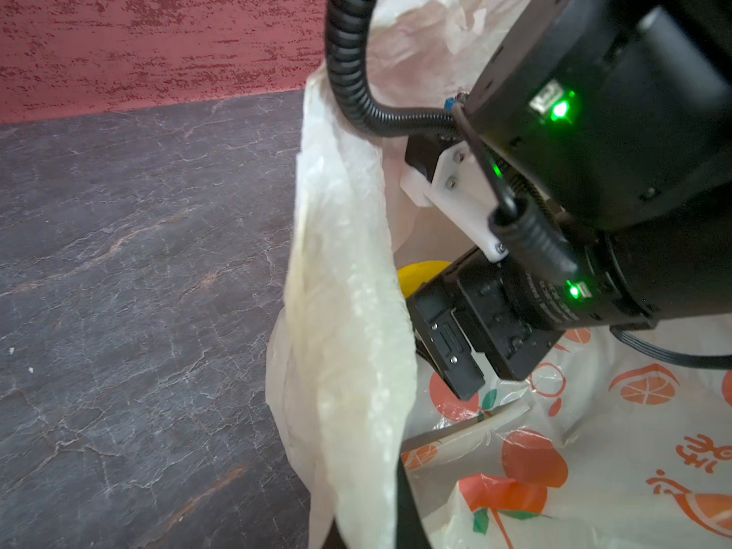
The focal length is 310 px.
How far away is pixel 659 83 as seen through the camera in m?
0.069

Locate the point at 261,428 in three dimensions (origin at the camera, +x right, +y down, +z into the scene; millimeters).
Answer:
(-81, 111, 242)

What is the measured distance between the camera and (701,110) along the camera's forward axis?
69mm

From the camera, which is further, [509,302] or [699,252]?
[509,302]

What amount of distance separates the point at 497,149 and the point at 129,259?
0.369 metres

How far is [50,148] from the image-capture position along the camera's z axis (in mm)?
424

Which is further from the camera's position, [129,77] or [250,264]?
[129,77]

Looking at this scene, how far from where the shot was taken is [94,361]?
0.878 ft

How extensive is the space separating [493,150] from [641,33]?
39mm

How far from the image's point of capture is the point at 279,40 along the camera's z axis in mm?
506

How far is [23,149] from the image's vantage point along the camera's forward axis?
1.377 ft

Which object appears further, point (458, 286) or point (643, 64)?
point (458, 286)

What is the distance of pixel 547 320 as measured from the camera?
0.153 m

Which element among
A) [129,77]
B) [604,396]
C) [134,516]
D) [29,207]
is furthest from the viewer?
[129,77]

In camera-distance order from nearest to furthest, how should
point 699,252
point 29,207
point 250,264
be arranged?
1. point 699,252
2. point 250,264
3. point 29,207

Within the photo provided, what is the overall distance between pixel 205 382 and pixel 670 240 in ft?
0.983

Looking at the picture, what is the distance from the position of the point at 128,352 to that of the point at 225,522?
0.513ft

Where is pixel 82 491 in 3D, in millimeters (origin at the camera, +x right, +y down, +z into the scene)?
(-194, 139, 218)

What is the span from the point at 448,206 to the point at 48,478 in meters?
0.320

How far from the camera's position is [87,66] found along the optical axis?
45.5 cm

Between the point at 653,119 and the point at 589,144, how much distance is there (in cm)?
1.3

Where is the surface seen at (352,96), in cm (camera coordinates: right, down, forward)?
(-0.3, -4.2, 7.9)

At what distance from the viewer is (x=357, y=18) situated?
70 millimetres
